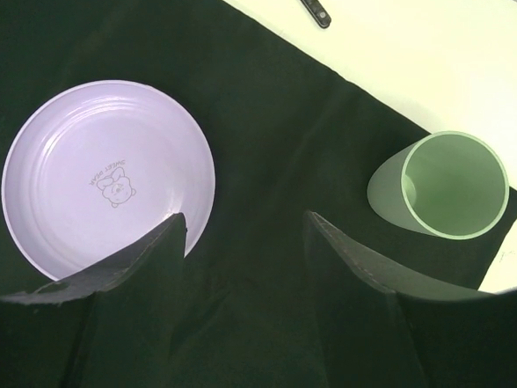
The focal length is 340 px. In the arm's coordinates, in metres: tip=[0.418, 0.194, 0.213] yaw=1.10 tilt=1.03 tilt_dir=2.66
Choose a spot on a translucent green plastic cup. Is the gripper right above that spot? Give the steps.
Translucent green plastic cup: pixel (443, 187)
Spot straight below the gripper: (241, 227)
Gap right in the picture ≈ 0.182 m
Gap up in the picture ≈ 0.034 m
Picture right, in the arm's axes = (cos(yaw), sin(yaw)) = (cos(1.10), sin(1.10)) = (0.454, 0.891)
Picture up, in the arm's axes = (-sin(yaw), cos(yaw)) = (-0.891, 0.454)
Move = gap right * picture right + gap up * picture up = 0.182 * (0.454, 0.891) + 0.034 * (-0.891, 0.454) = (0.052, 0.178) m
New position = tip + move = (0.418, 0.194) + (0.052, 0.178) = (0.470, 0.372) m
Distance to move = sqrt(0.052^2 + 0.178^2) = 0.185 m
Lined up (within 0.02 m)? 0.185 >= 0.02, so no
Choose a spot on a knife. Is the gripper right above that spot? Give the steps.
Knife: pixel (320, 18)
Spot straight below the gripper: (241, 227)
Gap right in the picture ≈ 0.084 m
Gap up in the picture ≈ 0.219 m
Picture right, in the arm's axes = (cos(yaw), sin(yaw)) = (cos(1.10), sin(1.10)) = (0.454, 0.891)
Picture up, in the arm's axes = (-sin(yaw), cos(yaw)) = (-0.891, 0.454)
Move = gap right * picture right + gap up * picture up = 0.084 * (0.454, 0.891) + 0.219 * (-0.891, 0.454) = (-0.157, 0.174) m
New position = tip + move = (0.418, 0.194) + (-0.157, 0.174) = (0.261, 0.368) m
Distance to move = sqrt((-0.157)^2 + 0.174^2) = 0.234 m
Lined up (within 0.02 m)? 0.234 >= 0.02, so no
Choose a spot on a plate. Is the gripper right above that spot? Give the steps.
Plate: pixel (111, 158)
Spot straight below the gripper: (241, 227)
Gap right in the picture ≈ -0.130 m
Gap up in the picture ≈ 0.067 m
Picture right, in the arm's axes = (cos(yaw), sin(yaw)) = (cos(1.10), sin(1.10)) = (0.454, 0.891)
Picture up, in the arm's axes = (-sin(yaw), cos(yaw)) = (-0.891, 0.454)
Move = gap right * picture right + gap up * picture up = -0.130 * (0.454, 0.891) + 0.067 * (-0.891, 0.454) = (-0.119, -0.085) m
New position = tip + move = (0.418, 0.194) + (-0.119, -0.085) = (0.299, 0.109) m
Distance to move = sqrt((-0.119)^2 + (-0.085)^2) = 0.146 m
Lined up (within 0.02 m)? 0.146 >= 0.02, so no
